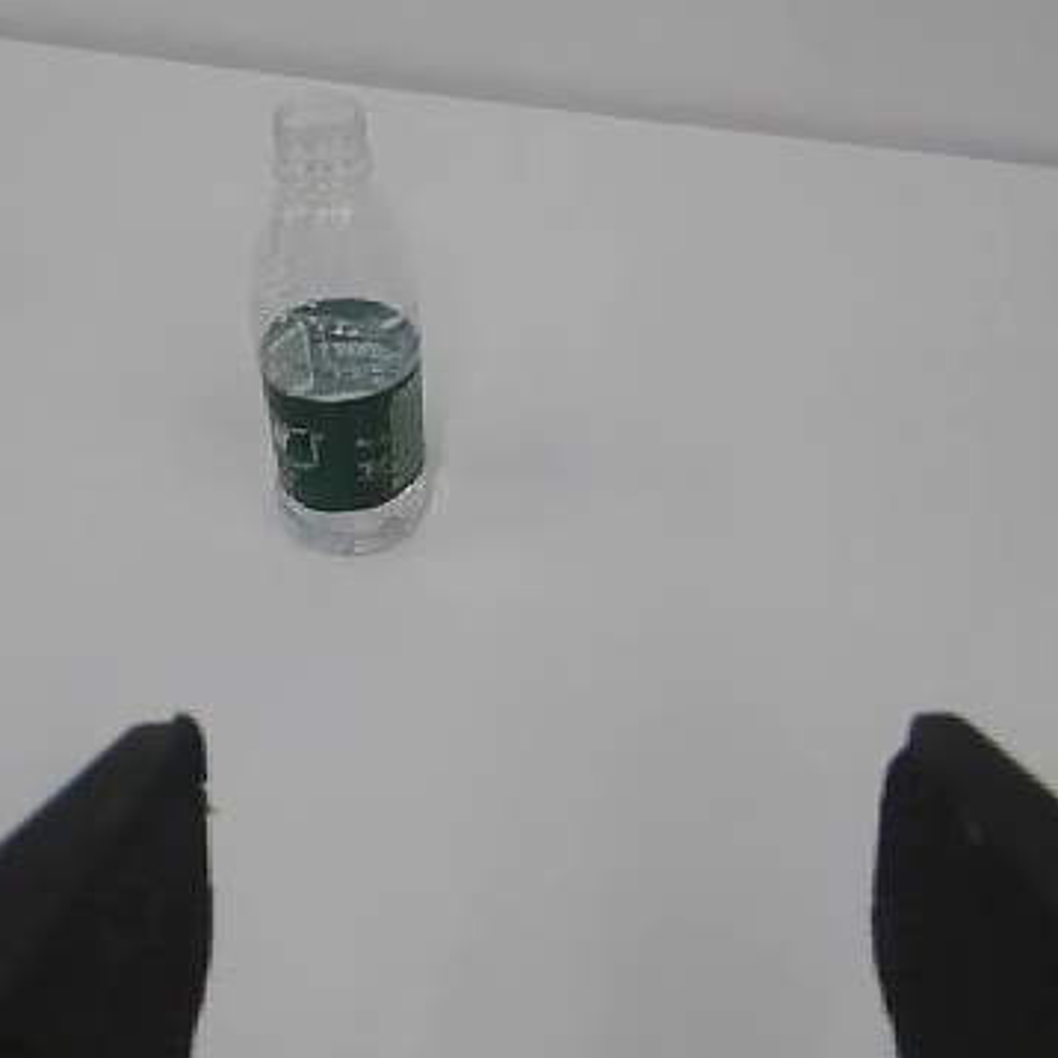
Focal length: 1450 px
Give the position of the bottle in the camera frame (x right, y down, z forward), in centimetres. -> (-7.5, -5.3, 49.2)
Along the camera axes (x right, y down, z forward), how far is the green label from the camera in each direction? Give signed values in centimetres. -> (-7.2, -0.3, 52.0)
